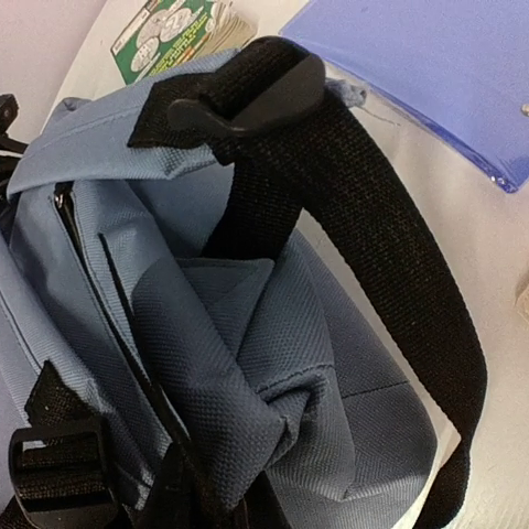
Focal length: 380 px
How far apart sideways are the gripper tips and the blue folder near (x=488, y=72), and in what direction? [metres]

Maybe 0.14m to the right.

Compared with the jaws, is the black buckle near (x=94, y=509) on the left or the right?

Left, judging by the image.

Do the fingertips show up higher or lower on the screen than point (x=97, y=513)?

The fingertips are higher in the 2D image.

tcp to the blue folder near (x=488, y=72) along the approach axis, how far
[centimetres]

Roughly 12cm.

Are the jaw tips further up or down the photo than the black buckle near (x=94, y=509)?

The jaw tips are further up in the photo.

